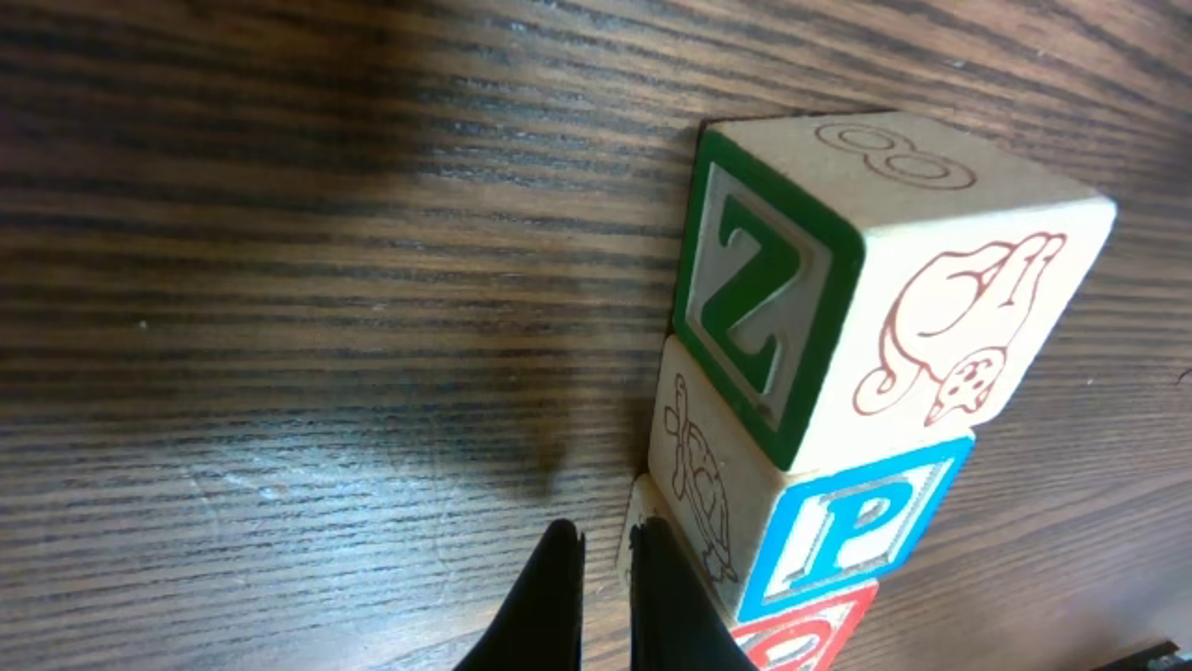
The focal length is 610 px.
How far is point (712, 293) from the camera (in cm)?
7.4
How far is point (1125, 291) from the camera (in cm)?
12.6
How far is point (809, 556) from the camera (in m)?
0.078
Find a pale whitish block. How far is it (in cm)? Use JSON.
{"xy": [792, 534], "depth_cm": 7.3}
